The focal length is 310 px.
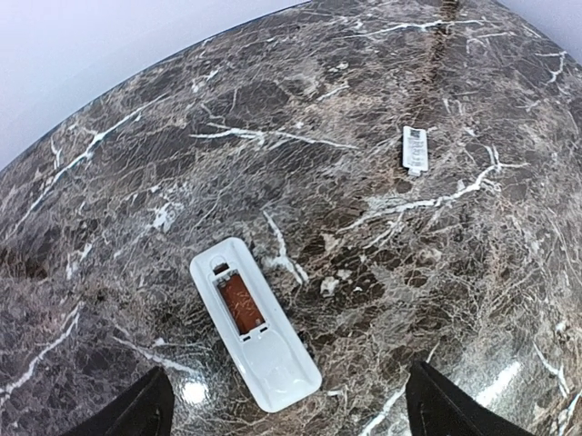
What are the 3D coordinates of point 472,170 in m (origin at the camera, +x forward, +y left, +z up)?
(0.265, -0.185, 0.048)

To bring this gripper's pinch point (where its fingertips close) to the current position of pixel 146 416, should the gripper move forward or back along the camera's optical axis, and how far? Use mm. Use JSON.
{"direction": "back", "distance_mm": 20}

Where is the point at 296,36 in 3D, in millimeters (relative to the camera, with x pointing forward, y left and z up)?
(371, -17, 245)

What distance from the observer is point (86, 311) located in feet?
0.794

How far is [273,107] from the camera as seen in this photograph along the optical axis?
1.036ft

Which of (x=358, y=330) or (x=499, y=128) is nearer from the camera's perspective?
(x=358, y=330)

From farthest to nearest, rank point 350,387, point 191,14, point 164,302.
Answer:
point 191,14 > point 164,302 > point 350,387

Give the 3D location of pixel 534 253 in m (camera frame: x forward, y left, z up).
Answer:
(0.224, -0.233, -0.032)

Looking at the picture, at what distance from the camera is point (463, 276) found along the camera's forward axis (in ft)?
0.739

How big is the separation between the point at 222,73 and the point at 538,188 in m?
0.386

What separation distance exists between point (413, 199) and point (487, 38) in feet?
1.141

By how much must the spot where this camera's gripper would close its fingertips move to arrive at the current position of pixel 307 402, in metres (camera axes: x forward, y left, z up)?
(0.107, -0.015, -0.080)

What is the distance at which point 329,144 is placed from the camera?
0.289 m

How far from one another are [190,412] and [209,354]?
2.01 inches

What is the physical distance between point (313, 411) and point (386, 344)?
0.073m

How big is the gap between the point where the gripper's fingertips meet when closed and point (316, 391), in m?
0.133

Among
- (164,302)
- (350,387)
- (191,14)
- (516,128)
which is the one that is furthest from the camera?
(191,14)

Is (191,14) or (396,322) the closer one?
(396,322)

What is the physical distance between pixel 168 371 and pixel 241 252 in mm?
114

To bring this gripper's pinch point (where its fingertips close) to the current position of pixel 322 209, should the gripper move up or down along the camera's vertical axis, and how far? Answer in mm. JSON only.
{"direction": "up", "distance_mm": 62}

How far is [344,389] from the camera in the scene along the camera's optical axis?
0.661ft

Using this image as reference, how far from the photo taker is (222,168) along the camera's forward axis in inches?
11.38

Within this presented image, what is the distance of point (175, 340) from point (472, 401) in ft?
0.722

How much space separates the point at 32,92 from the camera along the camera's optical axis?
318 mm

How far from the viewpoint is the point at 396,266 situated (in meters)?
0.236

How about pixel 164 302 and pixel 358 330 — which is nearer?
pixel 358 330

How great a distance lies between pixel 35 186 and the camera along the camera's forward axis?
1.028 ft
